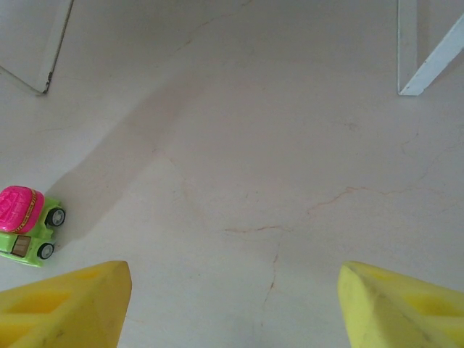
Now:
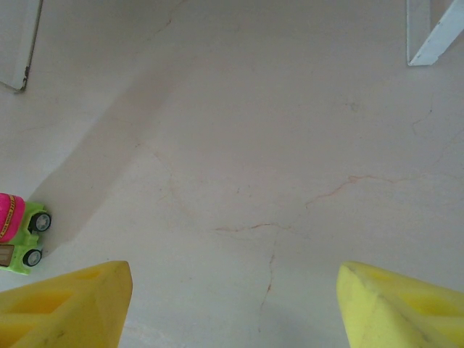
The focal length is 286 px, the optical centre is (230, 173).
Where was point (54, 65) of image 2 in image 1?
[77, 72]
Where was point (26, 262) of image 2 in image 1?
[40, 255]
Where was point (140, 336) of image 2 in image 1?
[147, 329]
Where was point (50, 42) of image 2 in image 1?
[74, 51]
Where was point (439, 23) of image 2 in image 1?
[425, 62]
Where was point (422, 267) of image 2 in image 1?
[408, 269]
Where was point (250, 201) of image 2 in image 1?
[257, 206]
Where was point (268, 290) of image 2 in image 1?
[271, 287]
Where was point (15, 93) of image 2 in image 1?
[37, 95]
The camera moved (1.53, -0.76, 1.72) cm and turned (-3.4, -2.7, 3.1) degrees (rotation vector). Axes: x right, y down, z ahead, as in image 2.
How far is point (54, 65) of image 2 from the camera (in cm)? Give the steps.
Match in image 1: (77, 72)
Lens distortion: small
With the camera's turn undone = (77, 72) rotated by (3.4, 2.7, -3.1) degrees = (85, 63)
Shift in x = 85 - 54 = 31 px
Pixels from centre = 85 - 230 = -145 px
Depth = (focal length * move right - pixels from centre * move ahead) / shift = (286 * 1.53 - (-145) * 1.72) / 31 = (437.58 - (-249.4)) / 31 = 686.98 / 31 = 22.2 cm
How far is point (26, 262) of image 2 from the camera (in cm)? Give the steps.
Match in image 1: (40, 255)
Lens distortion: small
With the camera's turn undone = (40, 255) rotated by (3.4, 2.7, -3.1) degrees = (66, 244)
Shift in x = 66 - 26 = 40 px
Pixels from centre = 66 - 230 = -164 px
Depth = (focal length * move right - pixels from centre * move ahead) / shift = (286 * 1.53 - (-164) * 1.72) / 40 = (437.58 - (-282.08)) / 40 = 719.66 / 40 = 18.0 cm
